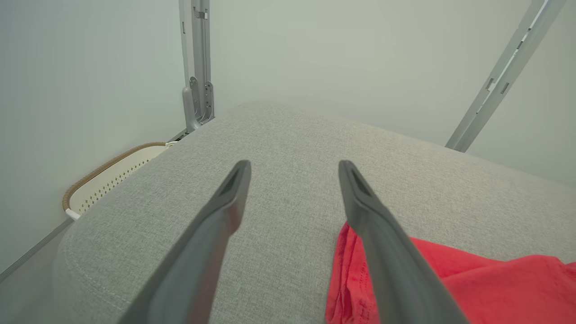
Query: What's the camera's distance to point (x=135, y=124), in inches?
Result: Somewhere near 24.8 in.
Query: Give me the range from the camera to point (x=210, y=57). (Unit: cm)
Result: Roughly 86.8 cm from the viewpoint.
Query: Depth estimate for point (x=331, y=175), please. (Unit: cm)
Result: Looks like 32.4 cm.
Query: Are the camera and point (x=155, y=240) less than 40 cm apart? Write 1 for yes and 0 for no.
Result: 1
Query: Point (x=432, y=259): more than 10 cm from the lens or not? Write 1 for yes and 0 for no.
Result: 1
